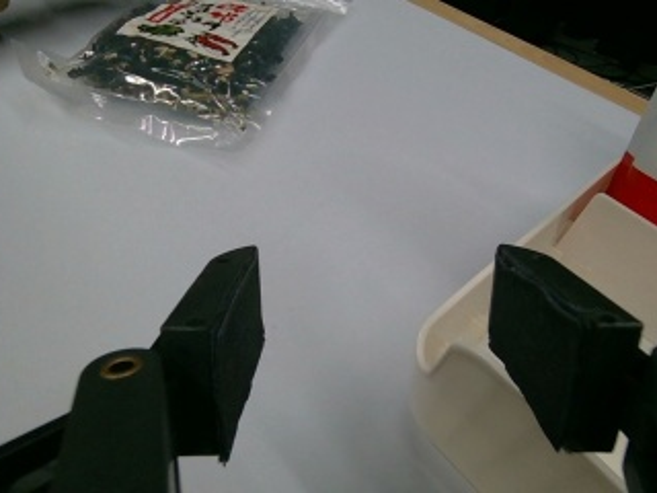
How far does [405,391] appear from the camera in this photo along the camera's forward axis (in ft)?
0.706

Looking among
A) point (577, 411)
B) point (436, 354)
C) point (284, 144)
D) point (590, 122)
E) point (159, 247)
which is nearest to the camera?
point (577, 411)

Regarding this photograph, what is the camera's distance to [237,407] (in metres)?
0.080

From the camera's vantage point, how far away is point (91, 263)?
256 mm

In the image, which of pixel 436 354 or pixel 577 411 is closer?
pixel 577 411

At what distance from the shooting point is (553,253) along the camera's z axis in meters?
0.249

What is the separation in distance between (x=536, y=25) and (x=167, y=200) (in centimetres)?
193.1

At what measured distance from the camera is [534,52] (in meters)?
0.479

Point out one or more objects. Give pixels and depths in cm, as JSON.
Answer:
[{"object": "bag", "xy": [189, 52], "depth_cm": 36.2}]

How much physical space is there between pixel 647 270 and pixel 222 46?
1.121 ft

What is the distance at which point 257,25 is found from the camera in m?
0.409

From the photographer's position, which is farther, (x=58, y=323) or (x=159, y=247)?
(x=159, y=247)

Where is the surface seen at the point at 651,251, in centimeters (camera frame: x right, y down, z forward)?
(15.6, 0.2, 21.0)

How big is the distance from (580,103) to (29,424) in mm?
449

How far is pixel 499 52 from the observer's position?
17.33 inches

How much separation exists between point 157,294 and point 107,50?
235 mm

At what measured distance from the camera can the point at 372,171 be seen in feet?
1.040

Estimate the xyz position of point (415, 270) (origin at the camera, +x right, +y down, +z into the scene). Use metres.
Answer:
(0.052, 0.014, 0.262)
